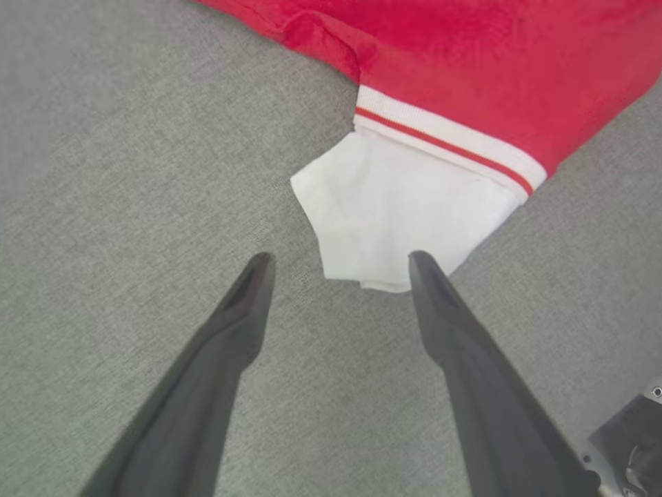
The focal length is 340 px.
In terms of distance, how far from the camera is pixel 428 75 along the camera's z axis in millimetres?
163

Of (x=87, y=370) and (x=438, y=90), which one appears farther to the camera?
(x=87, y=370)

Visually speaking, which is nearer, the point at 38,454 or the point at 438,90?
the point at 438,90

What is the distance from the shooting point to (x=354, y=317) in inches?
7.05

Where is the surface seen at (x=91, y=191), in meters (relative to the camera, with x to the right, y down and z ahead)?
(-0.131, -0.031, 0.190)

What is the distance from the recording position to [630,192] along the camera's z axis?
0.575ft

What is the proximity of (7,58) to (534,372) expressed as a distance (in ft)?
1.191

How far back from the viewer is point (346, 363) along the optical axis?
180 millimetres

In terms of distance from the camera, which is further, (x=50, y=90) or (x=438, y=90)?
(x=50, y=90)

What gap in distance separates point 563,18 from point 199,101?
0.190 m

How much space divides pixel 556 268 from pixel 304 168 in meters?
0.148

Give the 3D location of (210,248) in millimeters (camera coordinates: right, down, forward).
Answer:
(-63, 0, 183)

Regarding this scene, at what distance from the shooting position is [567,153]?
157mm

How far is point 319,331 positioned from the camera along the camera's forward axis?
180 mm

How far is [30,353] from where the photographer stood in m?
0.189

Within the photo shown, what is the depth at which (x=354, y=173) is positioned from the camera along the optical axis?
173mm

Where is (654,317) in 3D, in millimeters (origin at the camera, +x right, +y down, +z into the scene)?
(187, 40, 177)

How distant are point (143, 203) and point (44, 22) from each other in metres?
0.139

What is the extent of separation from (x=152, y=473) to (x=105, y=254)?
165 millimetres

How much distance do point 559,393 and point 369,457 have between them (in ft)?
0.367

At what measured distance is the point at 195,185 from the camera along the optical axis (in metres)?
0.184
